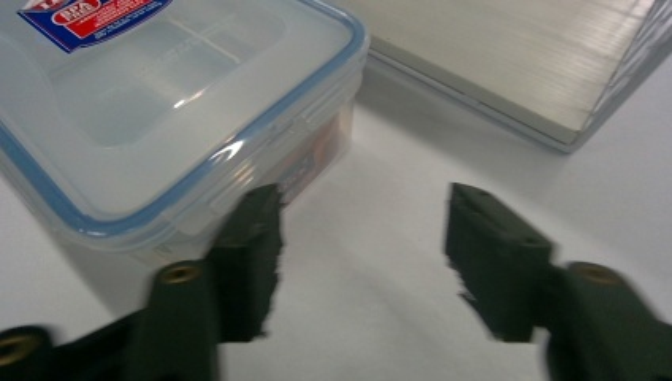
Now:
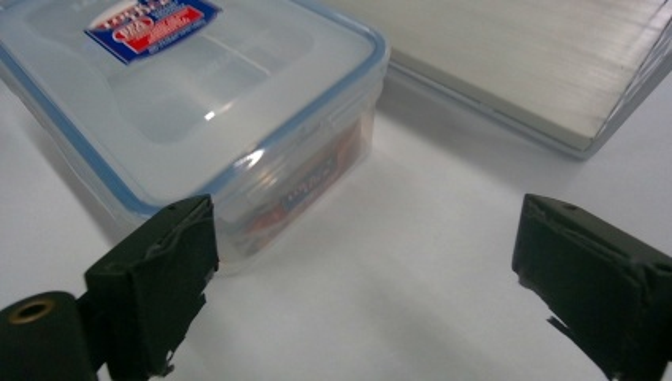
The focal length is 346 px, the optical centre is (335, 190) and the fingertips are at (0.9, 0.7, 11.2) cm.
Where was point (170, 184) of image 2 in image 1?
[122, 195]
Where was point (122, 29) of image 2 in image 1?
[63, 10]
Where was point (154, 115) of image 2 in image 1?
[104, 111]
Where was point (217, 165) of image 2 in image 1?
[177, 171]
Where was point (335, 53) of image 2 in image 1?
[310, 39]
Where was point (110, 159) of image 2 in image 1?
[48, 166]
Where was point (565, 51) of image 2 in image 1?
[549, 39]
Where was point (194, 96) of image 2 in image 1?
[151, 88]
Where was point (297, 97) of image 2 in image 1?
[268, 90]
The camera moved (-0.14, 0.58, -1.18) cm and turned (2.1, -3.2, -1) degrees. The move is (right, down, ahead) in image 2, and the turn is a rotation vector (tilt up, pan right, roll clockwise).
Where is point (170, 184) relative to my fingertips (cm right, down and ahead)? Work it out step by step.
Same point in image 1: (122, 195)
Lens distortion: small
With the camera's turn undone = (122, 195) rotated by (-2.1, 3.2, 1) degrees = (147, 204)
Shift in x = 147 - 170 = -23 px
Pixels from centre = 147 - 335 = -188 px
Depth = (focal length × move right - pixels from centre × move ahead) / shift = (346 × (-0.14) - (-188) × (-1.18)) / (-23) = (-48.44 - 221.84) / (-23) = -270.28 / (-23) = 11.8 cm
Right of the camera = (x - centre x) × depth / focal length = (170 - 335) × 11.8 / 346 = -5.6 cm
Down from the camera = (y - centre y) × depth / focal length = (184 - 190) × 11.8 / 346 = -0.2 cm
Offset = (right, down, depth) - fingertips = (-5.6, -0.2, 11.8) - (0.9, 0.7, 11.2) = (-6.5, -0.9, 0.6) cm
If I closed now, would that point be between the fingertips? no
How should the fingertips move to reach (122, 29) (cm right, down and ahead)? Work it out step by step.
Same point in image 1: (63, 10)
Lens distortion: small
With the camera's turn undone = (63, 10) rotated by (-2.1, 3.2, 1) degrees = (100, 28)
Shift in x = 100 - 122 = -22 px
Pixels from centre = 100 - 335 = -235 px
Depth = (focal length × move right - pixels from centre × move ahead) / shift = (346 × (-0.14) - (-235) × (-1.18)) / (-22) = (-48.44 - 277.3) / (-22) = -325.74 / (-22) = 14.8 cm
Right of the camera = (x - centre x) × depth / focal length = (122 - 335) × 14.8 / 346 = -9.1 cm
Down from the camera = (y - centre y) × depth / focal length = (29 - 190) × 14.8 / 346 = -6.9 cm
Offset = (right, down, depth) - fingertips = (-9.1, -6.9, 14.8) - (0.9, 0.7, 11.2) = (-10.0, -7.6, 3.6) cm
If I closed now, would that point be between the fingertips? no
